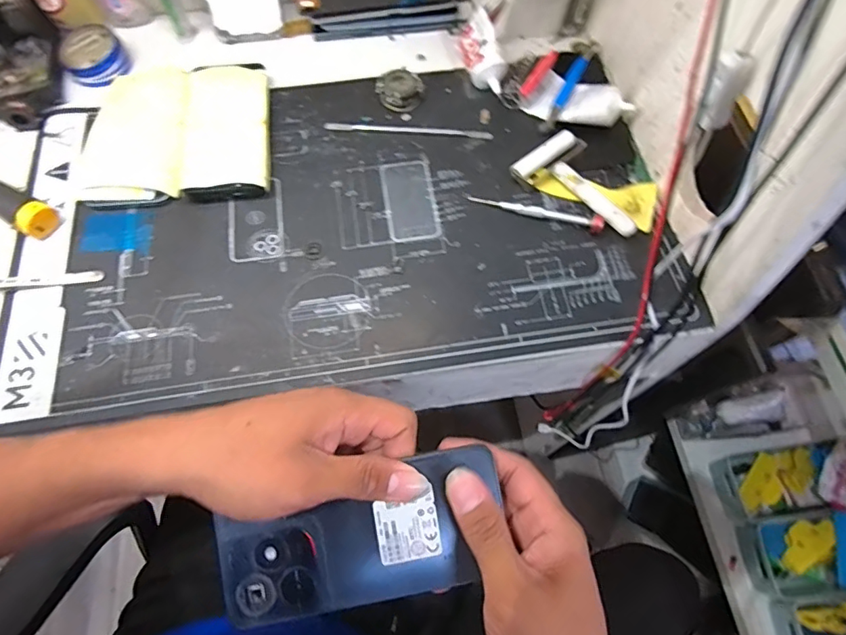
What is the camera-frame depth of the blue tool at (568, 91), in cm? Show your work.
Edge pixels: (586, 56), (545, 130)
Actual size parallel to the image plane: about 8.9 cm
Size in the image = sqrt((586 - 545)^2 + (130 - 56)^2) = 85 px
Focal length: about 500 px
Distance from the camera = focal length * actual size / size in the image = 500 * 8.9 / 85 = 52.4 cm
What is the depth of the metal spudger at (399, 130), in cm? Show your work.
Edge pixels: (323, 126), (493, 136)
Actual size parallel to the image plane: about 17.5 cm
Size in the image = sqrt((493 - 323)^2 + (136 - 126)^2) = 170 px
Distance from the camera = focal length * actual size / size in the image = 500 * 17.5 / 170 = 51.5 cm
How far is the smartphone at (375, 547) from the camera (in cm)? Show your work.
Edge pixels: (219, 558), (501, 504)
Actual size parallel to the image plane: about 16.3 cm
Size in the image = sqrt((501 - 219)^2 + (558 - 504)^2) = 287 px
Distance from the camera = focal length * actual size / size in the image = 500 * 16.3 / 287 = 28.4 cm
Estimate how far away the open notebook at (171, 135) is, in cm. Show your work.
Edge pixels: (72, 169), (271, 168)
Actual size parallel to the image plane: about 19.4 cm
Size in the image = sqrt((271 - 72)^2 + (169 - 168)^2) = 199 px
Distance from the camera = focal length * actual size / size in the image = 500 * 19.4 / 199 = 48.7 cm
